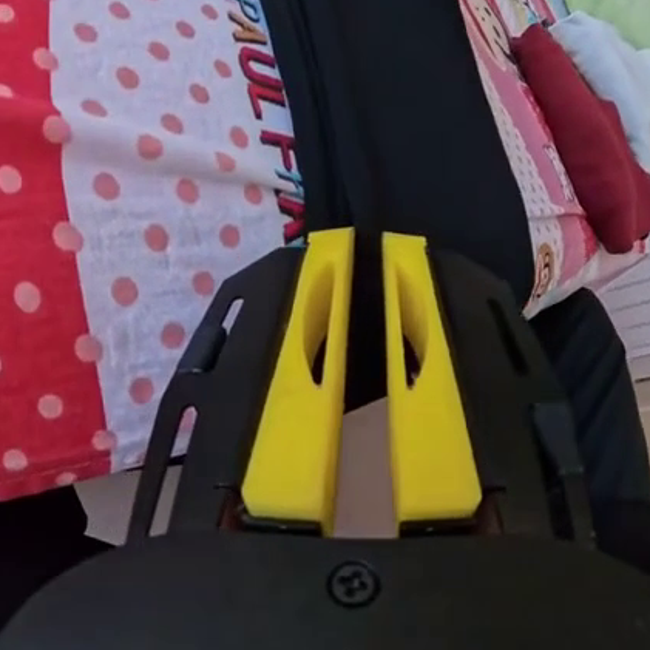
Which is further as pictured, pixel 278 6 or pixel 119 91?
pixel 278 6

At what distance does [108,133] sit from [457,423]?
14.2 cm

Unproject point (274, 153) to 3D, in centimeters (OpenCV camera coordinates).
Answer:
(-2.5, -7.8, 19.0)

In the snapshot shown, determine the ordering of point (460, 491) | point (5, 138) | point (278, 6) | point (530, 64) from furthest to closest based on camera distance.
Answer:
point (530, 64) > point (278, 6) > point (5, 138) > point (460, 491)

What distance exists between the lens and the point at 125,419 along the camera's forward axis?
0.496ft

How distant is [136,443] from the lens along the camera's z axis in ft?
0.523

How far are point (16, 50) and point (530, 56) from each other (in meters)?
0.645

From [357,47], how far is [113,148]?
17.0cm

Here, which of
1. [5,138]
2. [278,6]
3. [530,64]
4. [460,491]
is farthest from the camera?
[530,64]

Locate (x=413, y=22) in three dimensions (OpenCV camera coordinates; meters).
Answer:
(0.060, -0.215, 0.258)

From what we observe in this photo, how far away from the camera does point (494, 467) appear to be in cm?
6.9

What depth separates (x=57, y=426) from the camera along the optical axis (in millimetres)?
133

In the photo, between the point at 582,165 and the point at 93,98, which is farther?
the point at 582,165

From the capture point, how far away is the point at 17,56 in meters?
0.110

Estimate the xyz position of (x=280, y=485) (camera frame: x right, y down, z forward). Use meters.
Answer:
(-0.008, 0.026, 0.070)

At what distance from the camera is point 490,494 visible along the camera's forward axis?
6.7 cm

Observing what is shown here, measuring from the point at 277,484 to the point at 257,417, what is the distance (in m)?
0.014

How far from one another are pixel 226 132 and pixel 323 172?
5.4cm

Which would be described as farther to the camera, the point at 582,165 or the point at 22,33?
the point at 582,165

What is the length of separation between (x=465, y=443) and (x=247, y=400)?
4.0cm

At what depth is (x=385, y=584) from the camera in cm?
5.2

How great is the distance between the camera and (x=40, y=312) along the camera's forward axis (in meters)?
0.123

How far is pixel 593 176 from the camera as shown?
0.530m
